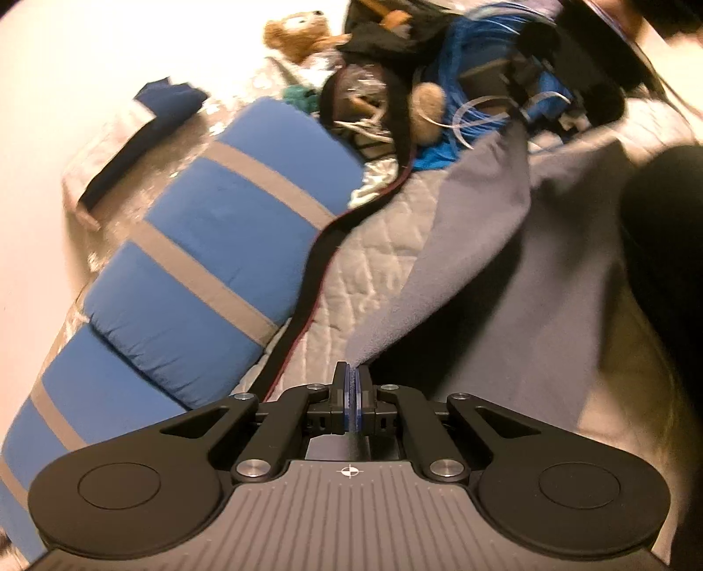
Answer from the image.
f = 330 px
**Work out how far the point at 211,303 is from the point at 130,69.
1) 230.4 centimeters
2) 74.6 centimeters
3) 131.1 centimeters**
2) 74.6 centimeters

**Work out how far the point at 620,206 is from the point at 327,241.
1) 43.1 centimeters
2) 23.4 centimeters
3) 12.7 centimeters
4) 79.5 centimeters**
1) 43.1 centimeters

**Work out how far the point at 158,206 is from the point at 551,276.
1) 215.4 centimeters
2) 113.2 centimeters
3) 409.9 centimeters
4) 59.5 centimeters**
4) 59.5 centimeters

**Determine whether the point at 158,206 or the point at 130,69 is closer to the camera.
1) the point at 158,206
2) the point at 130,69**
1) the point at 158,206

